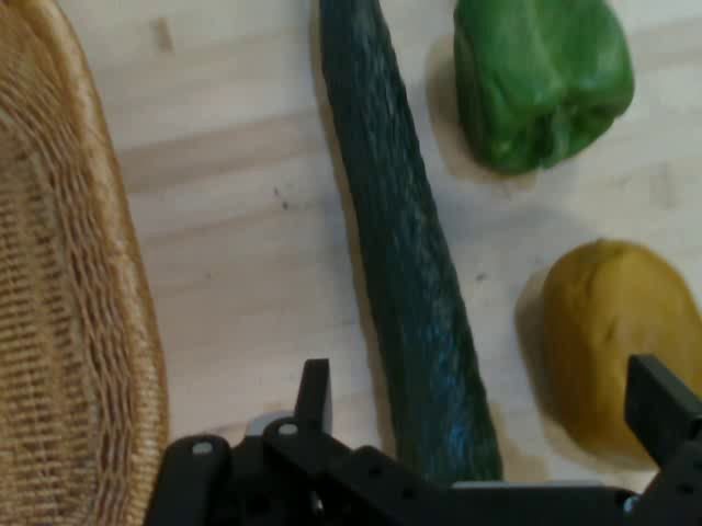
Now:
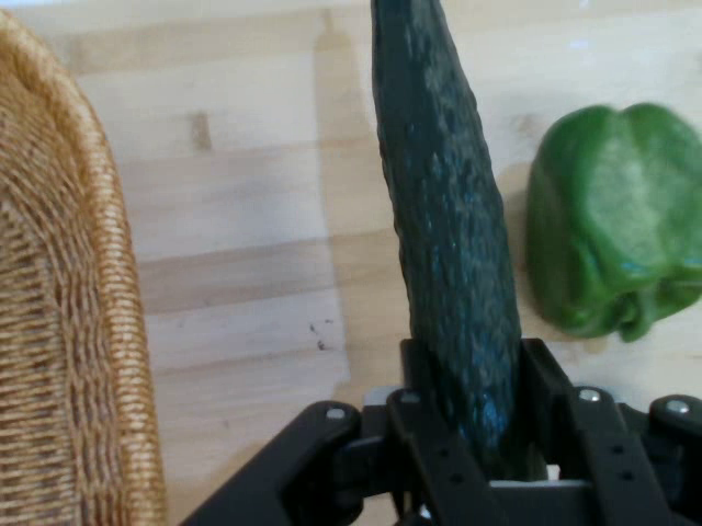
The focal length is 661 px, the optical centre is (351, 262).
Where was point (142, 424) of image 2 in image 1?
[125, 244]
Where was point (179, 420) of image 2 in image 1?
[168, 277]
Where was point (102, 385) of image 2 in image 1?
[98, 249]
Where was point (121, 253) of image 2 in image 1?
[93, 113]
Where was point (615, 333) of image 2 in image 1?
[541, 167]
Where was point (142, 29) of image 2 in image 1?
out of view
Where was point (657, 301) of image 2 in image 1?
[570, 131]
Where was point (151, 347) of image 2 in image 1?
[135, 219]
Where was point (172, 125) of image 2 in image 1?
[137, 31]
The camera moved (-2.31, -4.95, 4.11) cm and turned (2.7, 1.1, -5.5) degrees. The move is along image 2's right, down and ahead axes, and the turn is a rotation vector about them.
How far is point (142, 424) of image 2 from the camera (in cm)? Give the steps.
Same point in image 1: (125, 244)
Lens distortion: small
Without the rotation = (125, 244) rotated by (-2.7, -1.1, 5.5) degrees = (112, 253)
Disparity in y = 253 − 424 = -171 px
Pixels from centre = 253 − 262 = -9 px
Depth = (focal length × move down − pixels from centre × move ahead) / disparity = (661 × (-4.95) − (-9) × 4.11) / (-171) = (-3271.95 − (-36.99)) / (-171) = -3234.96 / (-171) = 18.9 cm
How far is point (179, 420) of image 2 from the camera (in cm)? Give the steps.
Same point in image 1: (168, 277)
Lens distortion: small
Without the rotation = (168, 277) rotated by (-2.7, -1.1, 5.5) degrees = (152, 290)
Disparity in y = 290 − 420 = -130 px
Pixels from centre = 290 − 262 = 28 px
Depth = (focal length × move down − pixels from centre × move ahead) / disparity = (661 × (-4.95) − 28 × 4.11) / (-130) = (-3271.95 − 115.08) / (-130) = -3387.03 / (-130) = 26.1 cm
